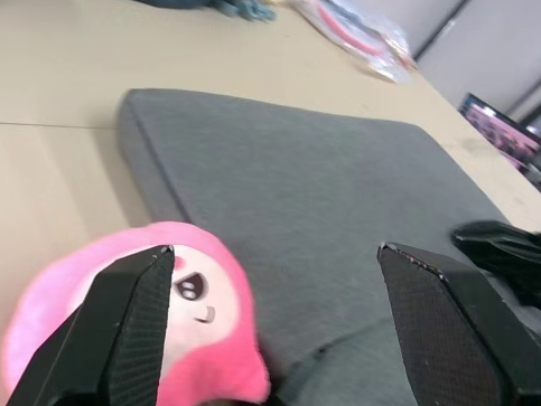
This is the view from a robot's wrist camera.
- What's the camera's distance to the point at x=291, y=239? No need to be exact.
- 0.24 meters
- What's the camera depth reading for the point at x=260, y=243? No need to be exact.
- 0.23 meters
- Which is nearer to us in this shot, the point at x=408, y=160 or the point at x=439, y=364?
- the point at x=439, y=364
- depth of the point at x=220, y=251 relative to the point at x=111, y=342, how much more
No need to be exact.
- 0.14 meters
- How far is the point at x=317, y=39 from me, looking through this camera? No need to be exact.
- 0.64 meters
